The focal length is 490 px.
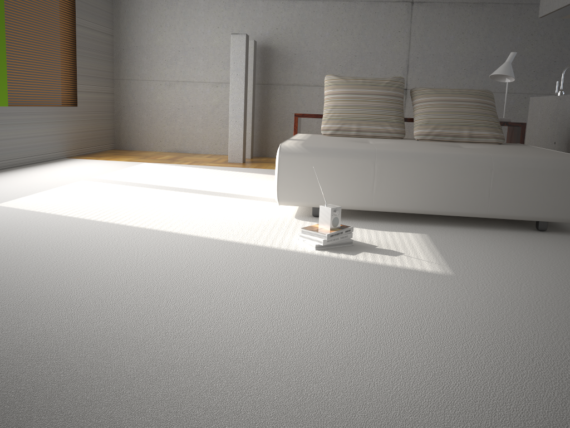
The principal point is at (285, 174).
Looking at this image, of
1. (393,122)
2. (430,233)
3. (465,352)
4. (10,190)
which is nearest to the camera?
(465,352)

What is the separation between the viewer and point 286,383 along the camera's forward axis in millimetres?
1416

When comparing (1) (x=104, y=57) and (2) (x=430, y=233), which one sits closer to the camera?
(2) (x=430, y=233)

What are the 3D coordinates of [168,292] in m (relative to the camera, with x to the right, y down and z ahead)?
(-0.49, 0.49, 2.06)

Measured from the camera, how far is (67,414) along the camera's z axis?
4.06 feet

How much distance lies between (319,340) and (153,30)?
6721 millimetres

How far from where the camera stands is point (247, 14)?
23.8 feet

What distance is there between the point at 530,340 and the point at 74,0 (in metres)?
7.00

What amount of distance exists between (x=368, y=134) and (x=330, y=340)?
10.3 feet

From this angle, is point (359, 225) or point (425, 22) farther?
point (425, 22)

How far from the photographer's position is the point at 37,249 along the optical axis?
2.55m

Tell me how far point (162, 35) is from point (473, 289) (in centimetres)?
643

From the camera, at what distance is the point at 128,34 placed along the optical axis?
7495 mm

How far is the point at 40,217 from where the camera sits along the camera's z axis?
3.25m

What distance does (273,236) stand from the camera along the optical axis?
9.85ft

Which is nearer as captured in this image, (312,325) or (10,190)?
(312,325)

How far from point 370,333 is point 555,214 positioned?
2.16 m

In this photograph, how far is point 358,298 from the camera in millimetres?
2065

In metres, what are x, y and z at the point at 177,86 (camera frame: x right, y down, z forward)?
(-1.65, -1.34, 7.52)

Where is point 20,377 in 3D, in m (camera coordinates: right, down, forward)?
(-0.75, 0.57, 1.40)

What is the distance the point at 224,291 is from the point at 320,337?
548mm

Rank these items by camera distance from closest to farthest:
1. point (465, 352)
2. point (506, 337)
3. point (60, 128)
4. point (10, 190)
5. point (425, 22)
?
point (465, 352) → point (506, 337) → point (10, 190) → point (60, 128) → point (425, 22)

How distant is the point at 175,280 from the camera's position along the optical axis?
2.20 meters
